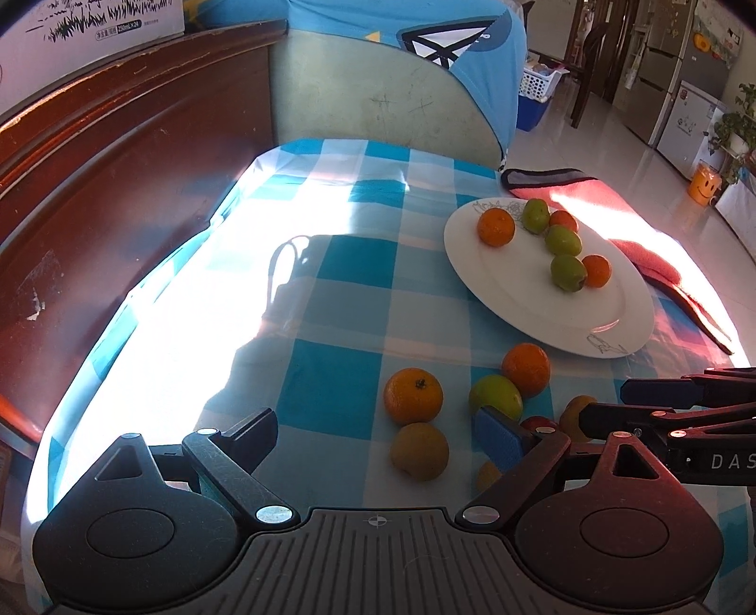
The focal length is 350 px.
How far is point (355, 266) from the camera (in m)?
0.265
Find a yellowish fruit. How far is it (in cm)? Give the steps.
Position in the image: (418, 451)
Edges: (406, 475), (435, 427)
Apparent span = √((435 − 406)² + (475 − 427)²) = 56 px
Real span ≈ 2.8 cm
Distance from the camera = focal length × real span ÷ apparent span = 350 × 2.8 ÷ 56 = 17.5 cm
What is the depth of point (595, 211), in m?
0.341
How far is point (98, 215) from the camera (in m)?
0.163
